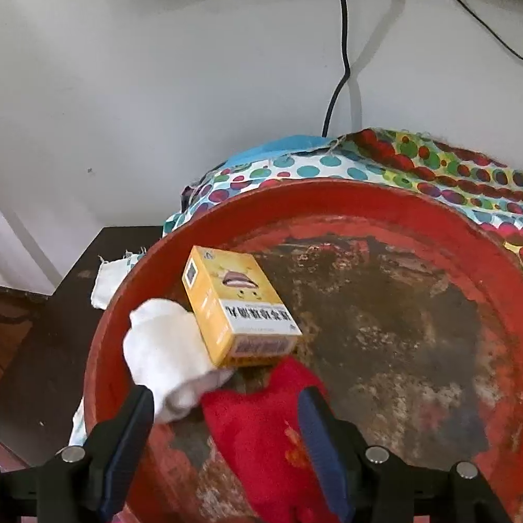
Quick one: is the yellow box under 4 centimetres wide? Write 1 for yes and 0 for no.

0

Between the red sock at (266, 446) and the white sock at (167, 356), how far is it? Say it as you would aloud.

eight centimetres

